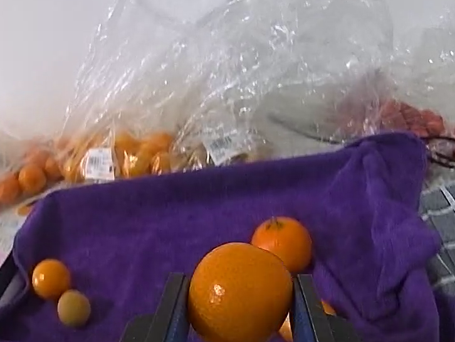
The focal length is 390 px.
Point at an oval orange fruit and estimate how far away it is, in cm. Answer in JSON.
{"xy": [50, 276], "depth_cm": 27.9}
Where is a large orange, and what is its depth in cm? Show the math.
Position in the image: (283, 236)
Edges: (262, 223), (311, 258)
Span in pixels = √((311 − 262)² + (258 − 223)²) = 60 px
True span ≈ 4.1 cm
Distance from the camera = focal length × true span / span in pixels = 390 × 4.1 / 60 = 26.6 cm
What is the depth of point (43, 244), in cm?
33.3
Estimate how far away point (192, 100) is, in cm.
43.5
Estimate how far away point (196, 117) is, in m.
0.404
